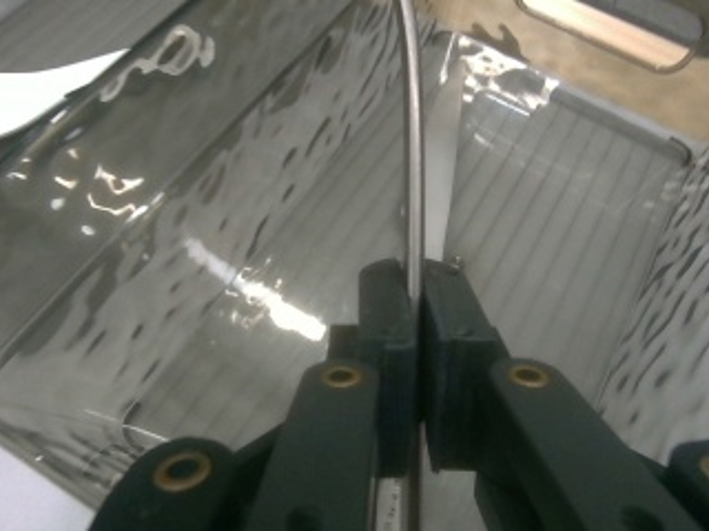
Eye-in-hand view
(1) How much farther into the scene does the surface at (134, 111) lie than the surface at (21, 454) in centimeters?
Solution: 5.9
(2) What depth does the camera see the surface at (617, 167) at in centimeters?
Solution: 23.6
(3) the depth at the surface at (583, 60) in centimeters?
Solution: 23.8
(4) Which of the surface at (641, 430) and the surface at (213, 397) is at the front, depth-wise?
Solution: surface at (641, 430)
(5) Q: distance between the surface at (641, 430) and the surface at (134, 111) in centimeters?
Solution: 19.2
(6) Could you estimate how far the surface at (528, 222) is from the camera in centimeters?
Solution: 22.0
(7) For the log: distance between the surface at (21, 454) and the surface at (583, 60) in centimeters?
Solution: 27.1
